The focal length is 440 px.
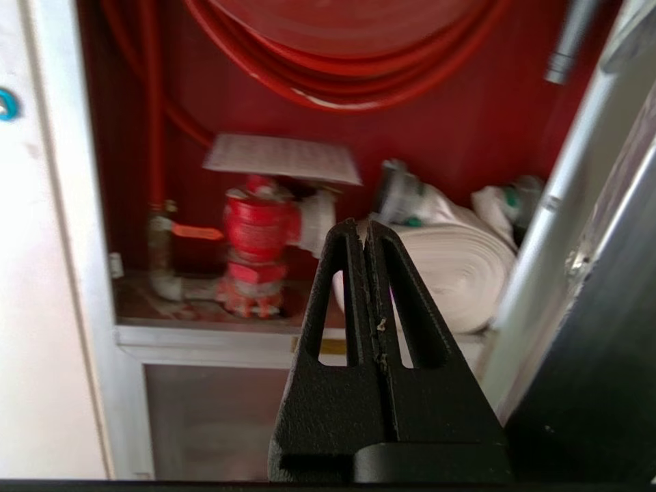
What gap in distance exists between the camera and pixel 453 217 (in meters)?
0.677

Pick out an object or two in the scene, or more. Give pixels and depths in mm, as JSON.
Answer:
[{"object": "inspection card", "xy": [281, 158], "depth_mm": 599}]

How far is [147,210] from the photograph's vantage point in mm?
693

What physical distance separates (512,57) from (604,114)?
18.4 cm

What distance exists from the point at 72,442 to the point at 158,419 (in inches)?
20.00

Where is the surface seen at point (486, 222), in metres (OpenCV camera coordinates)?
(0.253, -0.039, 0.717)

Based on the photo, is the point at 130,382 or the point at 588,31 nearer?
the point at 588,31

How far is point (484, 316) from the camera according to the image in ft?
2.481

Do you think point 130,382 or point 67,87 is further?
point 130,382

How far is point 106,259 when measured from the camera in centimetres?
60.1

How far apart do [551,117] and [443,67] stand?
0.900 ft

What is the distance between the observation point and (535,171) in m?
0.752

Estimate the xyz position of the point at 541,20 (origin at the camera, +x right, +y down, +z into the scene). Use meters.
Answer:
(0.304, -0.322, 0.633)

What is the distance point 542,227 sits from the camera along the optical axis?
2.047 ft

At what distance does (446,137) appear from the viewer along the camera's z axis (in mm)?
722

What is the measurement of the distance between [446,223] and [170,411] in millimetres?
562

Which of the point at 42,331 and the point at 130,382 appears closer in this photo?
the point at 130,382

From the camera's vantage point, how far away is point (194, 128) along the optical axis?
672 mm
